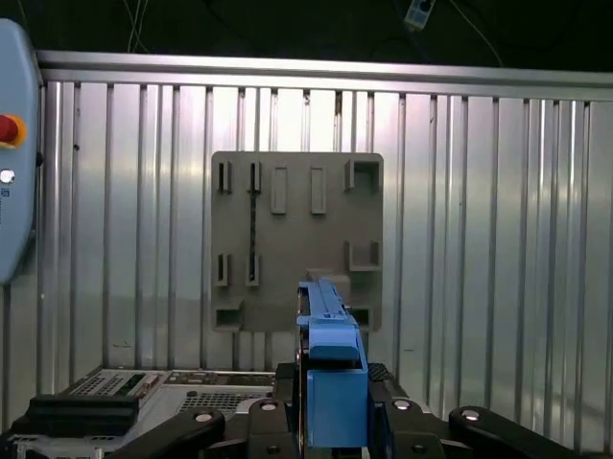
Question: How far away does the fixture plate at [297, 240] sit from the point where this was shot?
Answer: Its depth is about 46.0 centimetres.

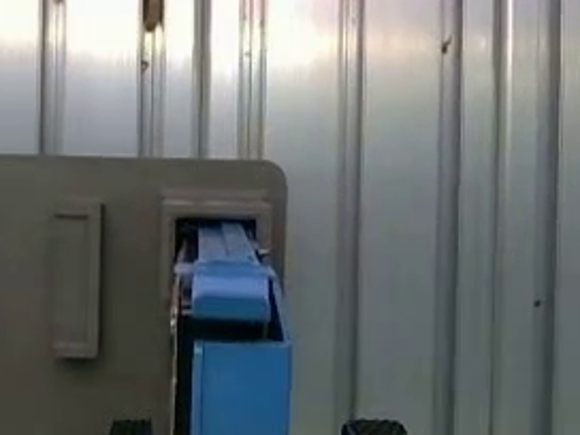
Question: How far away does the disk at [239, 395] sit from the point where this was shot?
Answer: Its depth is about 18.2 centimetres.

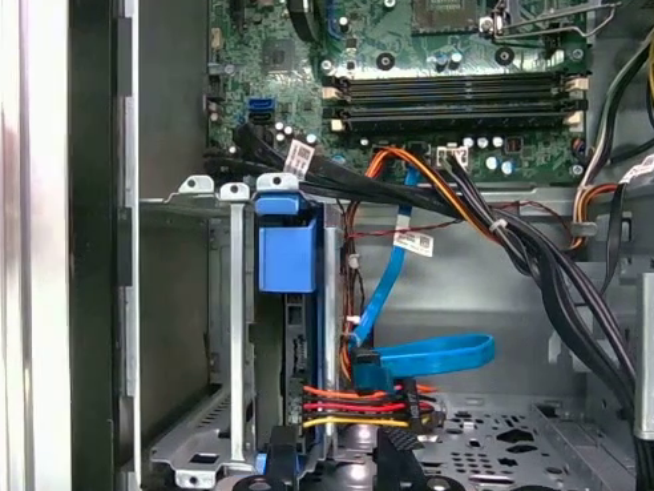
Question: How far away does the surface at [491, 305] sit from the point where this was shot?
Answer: Its depth is about 36.1 centimetres.

